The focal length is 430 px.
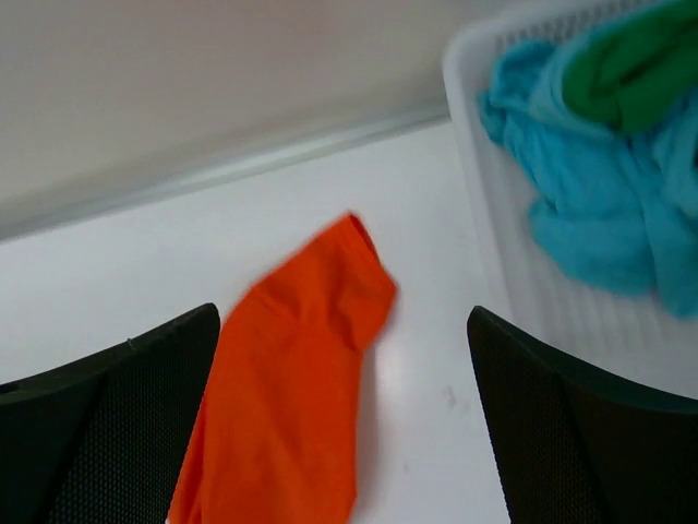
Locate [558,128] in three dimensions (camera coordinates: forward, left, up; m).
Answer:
(0.393, -0.185, 0.121)

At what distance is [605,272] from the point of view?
399 millimetres

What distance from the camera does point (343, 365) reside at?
18.00 inches

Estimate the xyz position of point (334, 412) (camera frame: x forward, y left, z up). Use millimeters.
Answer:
(449, 26, -161)

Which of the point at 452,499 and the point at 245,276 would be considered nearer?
the point at 452,499

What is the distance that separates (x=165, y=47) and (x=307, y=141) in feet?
0.688

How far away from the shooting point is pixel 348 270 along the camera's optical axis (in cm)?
48.4

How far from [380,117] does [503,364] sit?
43.1cm

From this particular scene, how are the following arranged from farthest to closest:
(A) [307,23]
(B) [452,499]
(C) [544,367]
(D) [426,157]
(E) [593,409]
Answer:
(D) [426,157] → (B) [452,499] → (A) [307,23] → (C) [544,367] → (E) [593,409]

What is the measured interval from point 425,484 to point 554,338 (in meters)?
0.194

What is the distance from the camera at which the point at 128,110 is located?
1.321 feet

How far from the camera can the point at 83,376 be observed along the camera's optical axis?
0.276 ft

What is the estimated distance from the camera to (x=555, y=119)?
0.364 m

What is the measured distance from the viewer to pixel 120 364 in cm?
9.1

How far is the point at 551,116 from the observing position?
368 millimetres

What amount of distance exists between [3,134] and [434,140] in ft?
1.430

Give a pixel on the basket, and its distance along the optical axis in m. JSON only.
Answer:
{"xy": [480, 164], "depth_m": 0.384}

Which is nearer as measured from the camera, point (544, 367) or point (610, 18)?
point (544, 367)
